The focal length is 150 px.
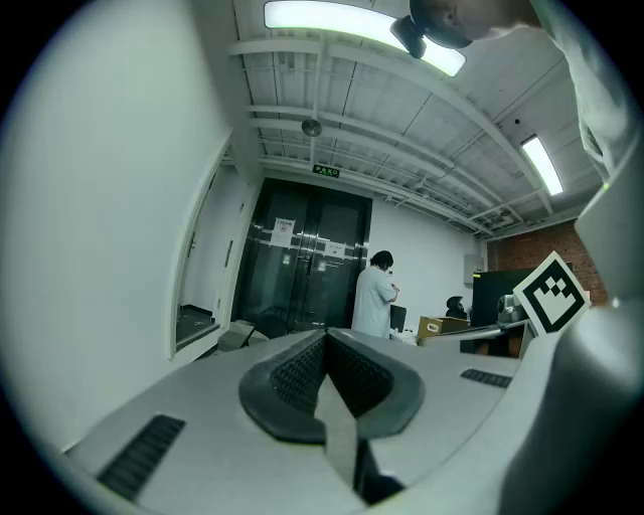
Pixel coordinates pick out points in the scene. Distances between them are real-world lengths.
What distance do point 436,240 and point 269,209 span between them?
10.132 feet

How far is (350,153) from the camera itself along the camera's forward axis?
1.85 meters

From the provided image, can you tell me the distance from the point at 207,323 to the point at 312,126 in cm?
256.5

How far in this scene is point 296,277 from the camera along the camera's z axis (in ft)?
7.42

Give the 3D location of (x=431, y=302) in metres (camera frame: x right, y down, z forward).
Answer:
(1.916, 0.855, 2.350)

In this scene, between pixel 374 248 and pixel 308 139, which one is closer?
pixel 308 139

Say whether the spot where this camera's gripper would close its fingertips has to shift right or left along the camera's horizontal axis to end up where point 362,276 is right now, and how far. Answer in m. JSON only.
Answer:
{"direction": "right", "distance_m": 0.384}

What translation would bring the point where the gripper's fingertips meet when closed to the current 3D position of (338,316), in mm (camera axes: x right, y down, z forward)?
(212, 899, 2143)

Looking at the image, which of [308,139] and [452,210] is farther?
[452,210]

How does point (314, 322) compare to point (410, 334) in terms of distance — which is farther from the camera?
point (314, 322)

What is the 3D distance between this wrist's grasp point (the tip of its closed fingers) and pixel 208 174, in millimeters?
1510

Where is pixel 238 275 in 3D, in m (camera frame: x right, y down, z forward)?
(-1.241, 0.296, 2.041)

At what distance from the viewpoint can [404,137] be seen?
1.29 meters

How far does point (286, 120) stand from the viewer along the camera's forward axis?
1.34m

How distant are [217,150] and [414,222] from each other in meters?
3.00

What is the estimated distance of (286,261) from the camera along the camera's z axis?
228.5cm

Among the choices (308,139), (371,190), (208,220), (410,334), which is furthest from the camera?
(371,190)

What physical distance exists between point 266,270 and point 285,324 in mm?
1322

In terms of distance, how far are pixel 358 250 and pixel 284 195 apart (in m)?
1.55

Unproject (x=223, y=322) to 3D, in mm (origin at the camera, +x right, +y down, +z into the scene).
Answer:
(-1327, 896, 1709)

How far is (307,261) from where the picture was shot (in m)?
2.32

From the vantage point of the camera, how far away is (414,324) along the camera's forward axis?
2.25 m

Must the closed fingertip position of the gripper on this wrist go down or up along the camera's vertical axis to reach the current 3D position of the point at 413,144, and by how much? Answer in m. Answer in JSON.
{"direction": "up", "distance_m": 1.268}

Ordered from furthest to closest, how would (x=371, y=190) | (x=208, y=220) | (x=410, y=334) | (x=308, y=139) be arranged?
(x=371, y=190) > (x=208, y=220) > (x=308, y=139) > (x=410, y=334)

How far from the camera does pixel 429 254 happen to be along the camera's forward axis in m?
2.48

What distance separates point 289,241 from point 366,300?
1481 millimetres

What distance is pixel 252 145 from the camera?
1.58 meters
